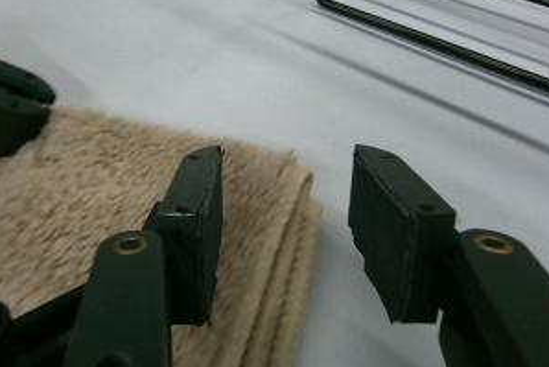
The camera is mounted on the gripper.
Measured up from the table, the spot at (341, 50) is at 0.0 cm.
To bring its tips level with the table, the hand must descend 2.3 cm.
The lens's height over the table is 12.1 cm.
